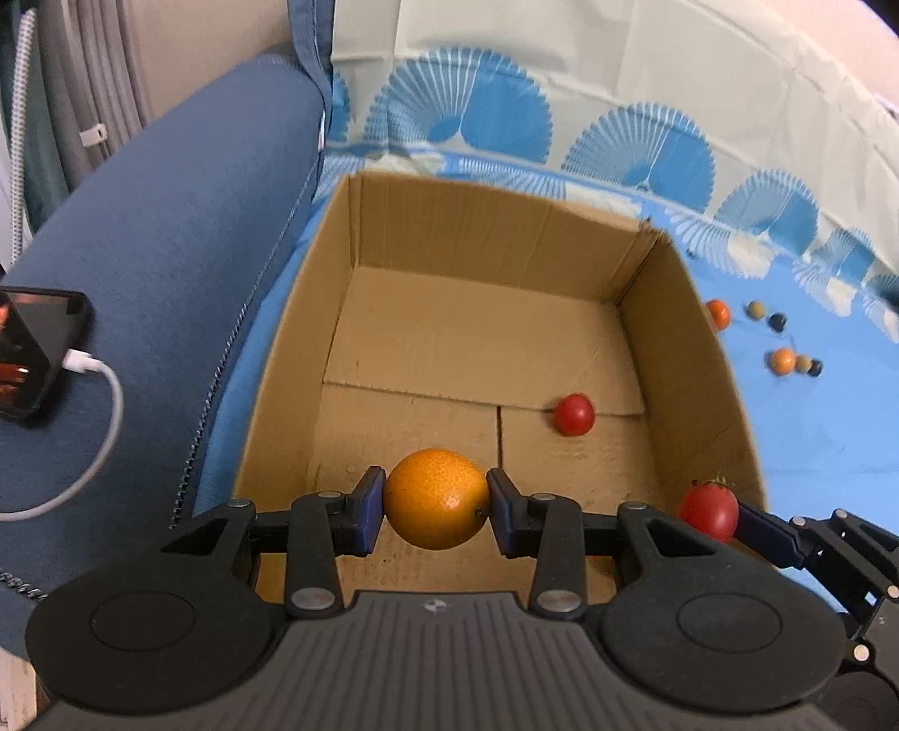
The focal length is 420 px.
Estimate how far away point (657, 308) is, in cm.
32.8
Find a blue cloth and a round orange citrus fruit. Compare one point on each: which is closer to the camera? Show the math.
Blue cloth: at (182, 232), depth ≈ 24.0 cm
Round orange citrus fruit: at (435, 493), depth ≈ 12.4 cm
Comparison: 12.4 < 24.0
Closer to the camera: round orange citrus fruit
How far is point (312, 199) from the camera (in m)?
0.475
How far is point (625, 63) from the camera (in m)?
0.419
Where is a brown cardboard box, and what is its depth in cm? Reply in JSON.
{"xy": [444, 310], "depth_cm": 36.0}
